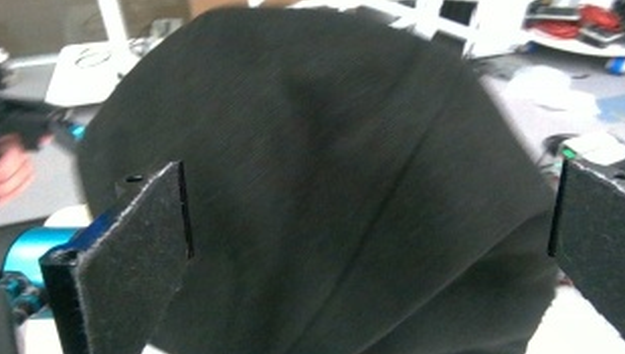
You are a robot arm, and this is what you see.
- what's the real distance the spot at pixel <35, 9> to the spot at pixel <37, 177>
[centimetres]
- roughly 106.8 cm
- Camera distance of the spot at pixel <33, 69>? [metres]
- It's roughly 2.309 m from the lens.
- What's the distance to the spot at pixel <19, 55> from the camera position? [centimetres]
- The camera is 233.6 cm from the spot at pixel <19, 55>.
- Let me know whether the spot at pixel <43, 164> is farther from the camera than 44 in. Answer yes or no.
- Yes.
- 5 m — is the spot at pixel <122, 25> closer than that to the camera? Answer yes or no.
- Yes.
